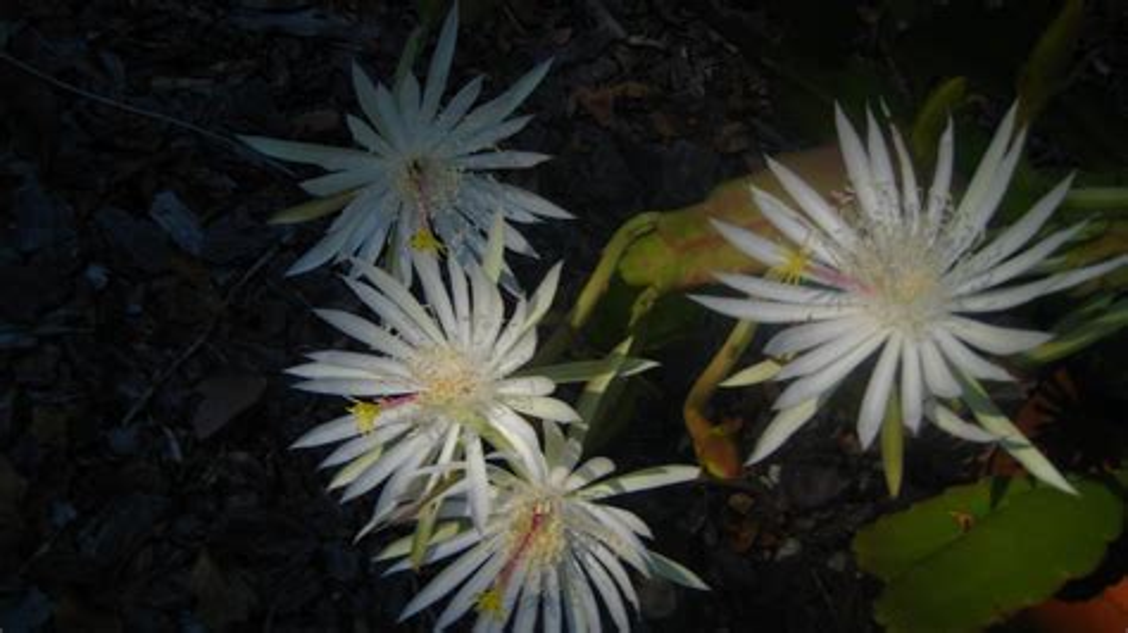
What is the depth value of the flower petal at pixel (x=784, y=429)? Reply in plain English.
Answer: Estimated at 62.8 centimeters.
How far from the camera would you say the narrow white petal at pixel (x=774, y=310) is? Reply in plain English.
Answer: 63.5 centimeters.
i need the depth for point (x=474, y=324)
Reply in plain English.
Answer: Close to 67.1 centimeters.
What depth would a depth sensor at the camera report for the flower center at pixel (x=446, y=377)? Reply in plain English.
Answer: Close to 66.2 centimeters.
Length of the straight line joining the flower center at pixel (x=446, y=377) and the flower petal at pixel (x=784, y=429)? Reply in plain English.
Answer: That's roughly 14.0 centimeters.
